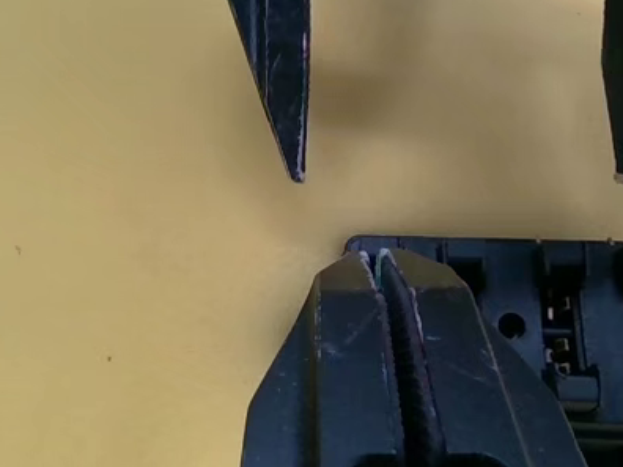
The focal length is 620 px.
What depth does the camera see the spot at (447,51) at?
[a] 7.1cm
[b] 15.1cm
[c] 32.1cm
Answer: b
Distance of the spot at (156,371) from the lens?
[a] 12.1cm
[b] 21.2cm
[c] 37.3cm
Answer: a
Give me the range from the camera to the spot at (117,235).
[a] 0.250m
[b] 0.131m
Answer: b
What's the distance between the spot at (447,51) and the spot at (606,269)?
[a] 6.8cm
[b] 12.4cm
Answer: a
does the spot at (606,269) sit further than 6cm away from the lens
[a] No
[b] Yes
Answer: b
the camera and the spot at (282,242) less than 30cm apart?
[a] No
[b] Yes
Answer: b
